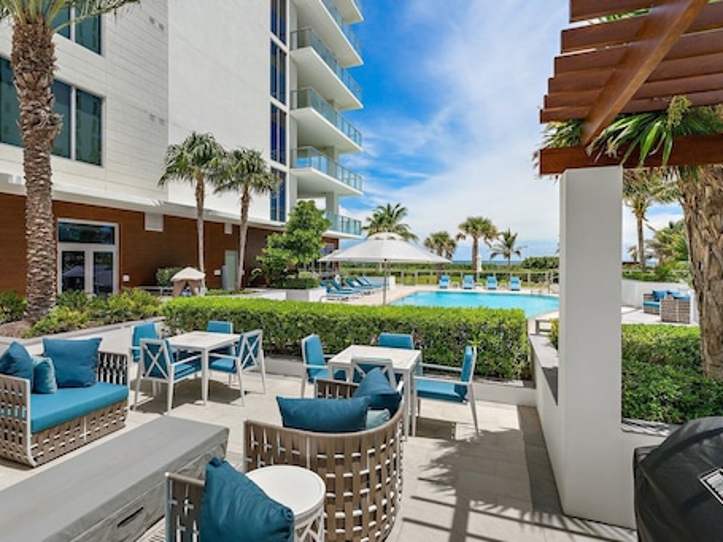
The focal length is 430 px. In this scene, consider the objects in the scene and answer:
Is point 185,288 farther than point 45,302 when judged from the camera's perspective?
Yes

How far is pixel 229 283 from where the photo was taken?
18.4 m

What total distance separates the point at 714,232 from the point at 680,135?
1.06 m

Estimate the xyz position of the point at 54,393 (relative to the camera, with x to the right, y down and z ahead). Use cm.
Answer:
(-333, 133, 433)

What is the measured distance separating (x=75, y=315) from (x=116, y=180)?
6497 mm

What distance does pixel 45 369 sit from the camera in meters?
4.31

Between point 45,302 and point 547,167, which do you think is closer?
point 547,167

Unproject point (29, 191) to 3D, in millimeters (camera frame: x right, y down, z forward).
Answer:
(-5862, -1399, 6988)

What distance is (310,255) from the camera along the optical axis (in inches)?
682

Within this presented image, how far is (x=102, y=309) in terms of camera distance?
26.2ft

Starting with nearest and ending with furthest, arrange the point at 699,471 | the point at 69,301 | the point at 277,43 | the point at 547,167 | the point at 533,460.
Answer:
1. the point at 699,471
2. the point at 547,167
3. the point at 533,460
4. the point at 69,301
5. the point at 277,43

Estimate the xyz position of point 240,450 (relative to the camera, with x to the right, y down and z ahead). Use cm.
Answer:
(-129, 189, 439)

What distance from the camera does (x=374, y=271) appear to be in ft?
105

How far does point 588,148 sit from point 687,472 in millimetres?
2658

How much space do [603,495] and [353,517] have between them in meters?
2.00

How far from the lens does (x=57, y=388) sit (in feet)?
14.8

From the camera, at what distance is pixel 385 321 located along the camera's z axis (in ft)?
22.4

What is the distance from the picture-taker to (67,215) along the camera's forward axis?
10.8 m

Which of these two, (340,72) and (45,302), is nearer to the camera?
(45,302)

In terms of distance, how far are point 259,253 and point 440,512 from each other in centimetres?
1851

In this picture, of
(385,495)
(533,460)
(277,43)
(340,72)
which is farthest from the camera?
(340,72)

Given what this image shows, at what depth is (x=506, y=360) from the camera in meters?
6.50

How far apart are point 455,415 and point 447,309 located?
1.99m
